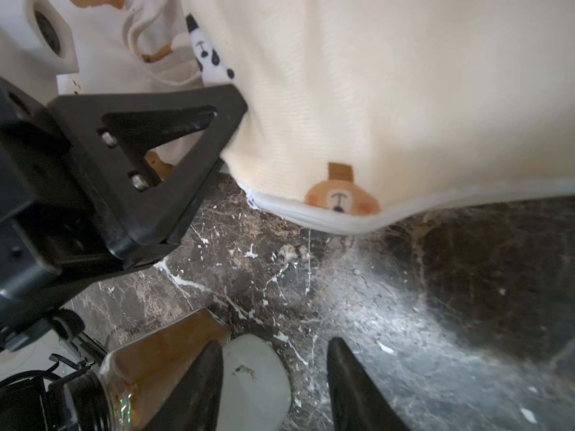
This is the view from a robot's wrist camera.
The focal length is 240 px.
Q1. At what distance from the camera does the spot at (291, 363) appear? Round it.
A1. roughly 18 cm

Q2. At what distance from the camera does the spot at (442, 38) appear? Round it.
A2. roughly 8 cm

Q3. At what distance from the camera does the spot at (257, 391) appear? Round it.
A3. roughly 16 cm

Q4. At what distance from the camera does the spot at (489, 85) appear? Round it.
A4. roughly 8 cm

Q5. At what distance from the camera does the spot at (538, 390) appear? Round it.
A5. roughly 11 cm

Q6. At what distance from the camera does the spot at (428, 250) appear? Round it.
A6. roughly 12 cm

